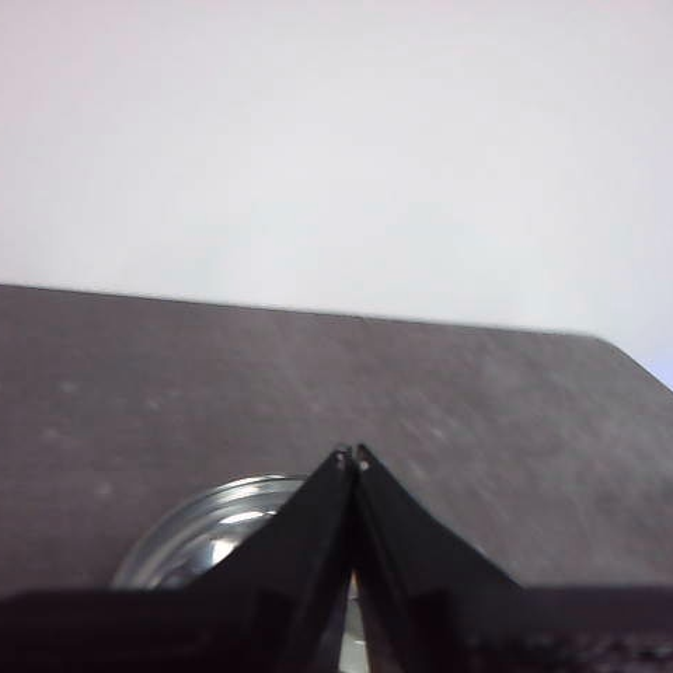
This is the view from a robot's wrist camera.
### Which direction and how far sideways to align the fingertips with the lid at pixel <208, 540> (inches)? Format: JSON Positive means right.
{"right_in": -3.2}

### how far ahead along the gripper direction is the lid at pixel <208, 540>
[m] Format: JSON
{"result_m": 0.189}

